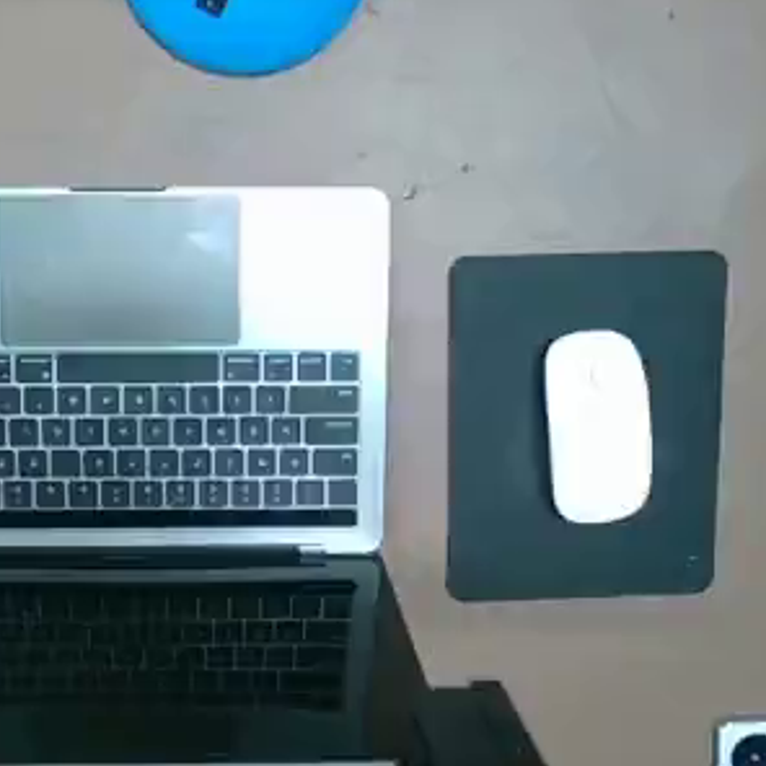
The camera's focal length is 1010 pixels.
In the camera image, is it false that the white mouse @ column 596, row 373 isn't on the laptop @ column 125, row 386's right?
yes
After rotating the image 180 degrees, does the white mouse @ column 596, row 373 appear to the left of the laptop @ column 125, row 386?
yes
